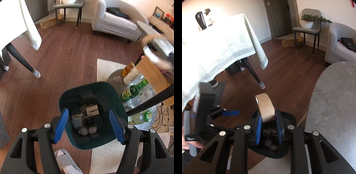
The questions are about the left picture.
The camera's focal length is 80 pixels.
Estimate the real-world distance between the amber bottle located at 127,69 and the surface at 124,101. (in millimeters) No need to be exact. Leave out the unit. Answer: 210
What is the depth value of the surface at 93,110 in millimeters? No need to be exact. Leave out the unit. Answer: 500
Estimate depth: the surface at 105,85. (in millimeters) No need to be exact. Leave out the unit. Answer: 331
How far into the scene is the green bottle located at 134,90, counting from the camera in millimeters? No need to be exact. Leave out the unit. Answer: 366
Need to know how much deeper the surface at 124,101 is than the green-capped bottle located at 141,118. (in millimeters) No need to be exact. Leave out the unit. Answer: 158
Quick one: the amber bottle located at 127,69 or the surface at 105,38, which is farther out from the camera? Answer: surface at 105,38
